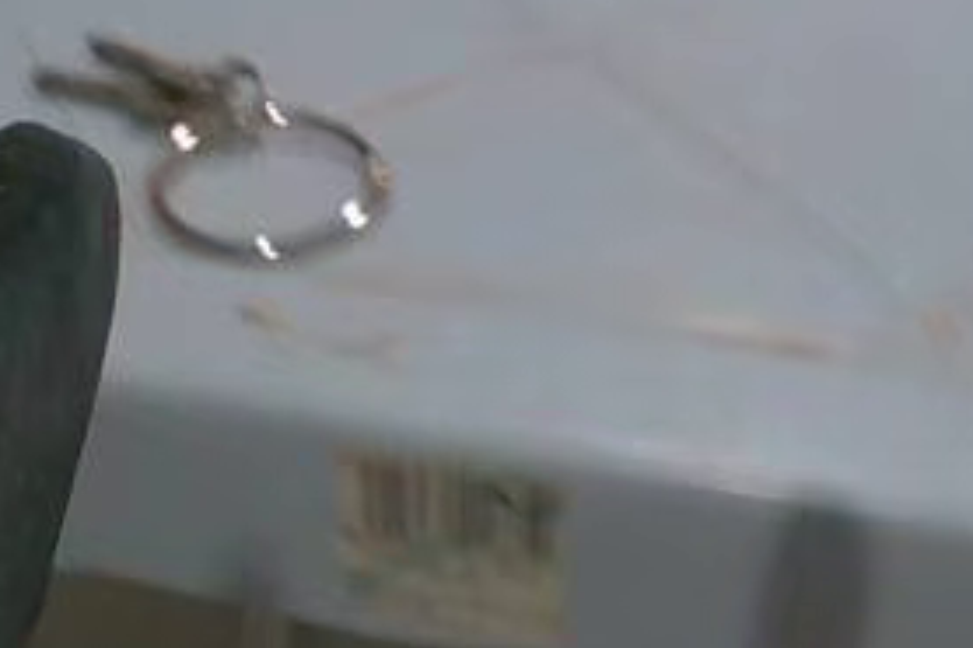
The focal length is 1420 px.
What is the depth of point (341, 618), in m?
0.192
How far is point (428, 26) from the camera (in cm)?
31.1
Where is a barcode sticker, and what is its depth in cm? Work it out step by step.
Location: (453, 548)
Opposite edges: (341, 539), (560, 559)
Size in the image = sqrt((560 - 341)^2 + (559 - 539)^2) = 220 px
Physical size ≈ 2.9 cm
Distance from the camera = focal length * physical size / size in the image = 1420 * 2.9 / 220 = 18.7 cm
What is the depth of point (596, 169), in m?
0.255
